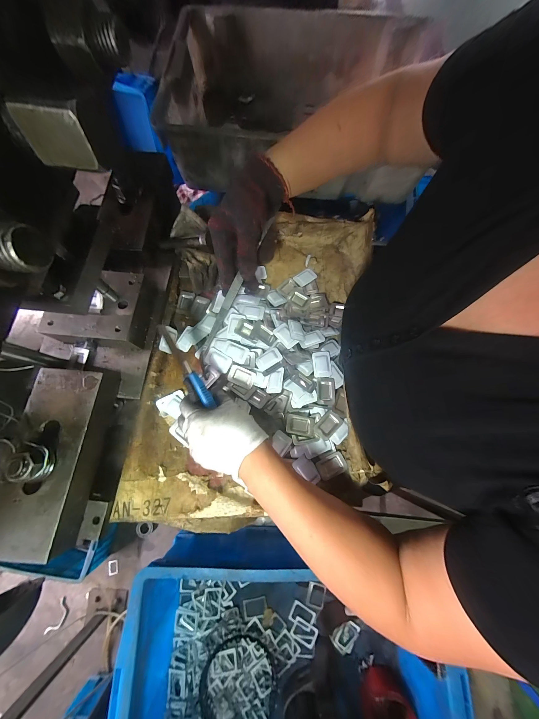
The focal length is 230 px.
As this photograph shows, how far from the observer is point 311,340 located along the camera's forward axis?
1.186 feet

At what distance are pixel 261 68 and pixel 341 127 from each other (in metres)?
0.543

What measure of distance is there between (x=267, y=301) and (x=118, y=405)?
0.924ft

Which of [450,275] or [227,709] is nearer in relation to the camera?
[450,275]

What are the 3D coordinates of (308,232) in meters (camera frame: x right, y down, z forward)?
(0.070, -0.230, 0.418)

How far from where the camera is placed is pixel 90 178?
0.327 metres

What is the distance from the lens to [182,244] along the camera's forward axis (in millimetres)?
388

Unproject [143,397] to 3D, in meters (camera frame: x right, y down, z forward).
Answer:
(-0.180, 0.055, 0.329)

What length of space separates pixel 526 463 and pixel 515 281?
0.394ft

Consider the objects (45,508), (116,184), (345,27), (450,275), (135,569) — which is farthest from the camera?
(135,569)

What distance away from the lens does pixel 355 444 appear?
0.972ft

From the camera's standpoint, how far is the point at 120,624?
897mm

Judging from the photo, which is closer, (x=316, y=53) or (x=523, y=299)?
(x=523, y=299)

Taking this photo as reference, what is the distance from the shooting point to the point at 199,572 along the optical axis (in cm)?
36.9

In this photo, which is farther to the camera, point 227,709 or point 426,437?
point 227,709

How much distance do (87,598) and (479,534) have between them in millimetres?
1451

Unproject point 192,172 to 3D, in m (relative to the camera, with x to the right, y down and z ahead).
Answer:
(-0.174, -0.423, 0.521)

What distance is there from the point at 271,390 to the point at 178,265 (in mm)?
260

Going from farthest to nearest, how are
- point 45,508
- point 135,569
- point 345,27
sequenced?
point 135,569, point 345,27, point 45,508

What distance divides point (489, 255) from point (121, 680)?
0.678 metres

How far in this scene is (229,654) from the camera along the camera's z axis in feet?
1.496

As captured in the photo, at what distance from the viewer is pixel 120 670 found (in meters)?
0.338

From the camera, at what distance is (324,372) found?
0.348 meters
